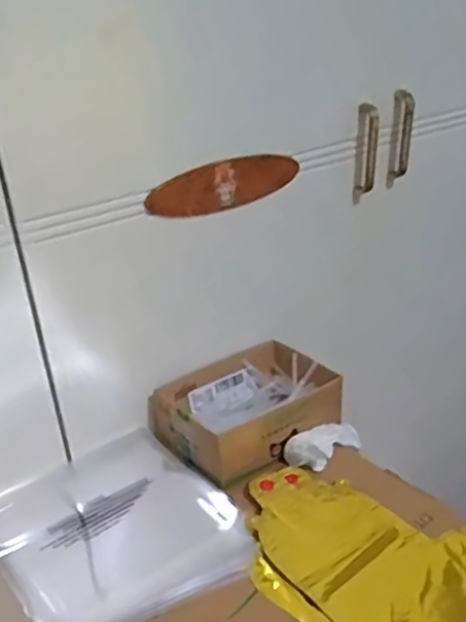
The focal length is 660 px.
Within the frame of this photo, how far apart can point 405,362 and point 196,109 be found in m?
0.70

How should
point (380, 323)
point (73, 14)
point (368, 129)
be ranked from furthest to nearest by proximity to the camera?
point (380, 323), point (368, 129), point (73, 14)

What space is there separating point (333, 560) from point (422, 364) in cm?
87.4

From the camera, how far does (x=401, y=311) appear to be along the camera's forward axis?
4.482 feet

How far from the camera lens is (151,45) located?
2.107 feet

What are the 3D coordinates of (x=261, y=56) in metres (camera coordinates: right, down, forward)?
(0.046, -0.382, 1.079)

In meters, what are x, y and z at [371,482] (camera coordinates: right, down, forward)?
(0.148, 0.183, 0.677)

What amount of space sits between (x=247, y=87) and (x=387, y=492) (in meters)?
0.68

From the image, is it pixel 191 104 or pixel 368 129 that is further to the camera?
pixel 191 104

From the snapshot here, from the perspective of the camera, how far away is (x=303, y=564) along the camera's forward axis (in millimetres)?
607

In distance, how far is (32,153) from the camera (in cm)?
66.3

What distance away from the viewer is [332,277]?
1.42 meters

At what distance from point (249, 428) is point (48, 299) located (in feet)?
0.79

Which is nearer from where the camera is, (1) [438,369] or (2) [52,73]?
(2) [52,73]

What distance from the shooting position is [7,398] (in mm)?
673

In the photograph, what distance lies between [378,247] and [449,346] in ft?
0.89

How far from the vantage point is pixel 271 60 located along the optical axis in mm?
1084

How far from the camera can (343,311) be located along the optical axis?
144.4cm

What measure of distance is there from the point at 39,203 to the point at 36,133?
0.06 metres

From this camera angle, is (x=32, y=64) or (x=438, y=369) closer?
(x=32, y=64)

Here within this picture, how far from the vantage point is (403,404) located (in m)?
1.48

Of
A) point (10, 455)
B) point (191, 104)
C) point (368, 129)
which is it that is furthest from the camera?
point (191, 104)

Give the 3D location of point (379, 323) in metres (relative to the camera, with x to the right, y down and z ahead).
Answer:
(0.313, 0.031, 1.412)
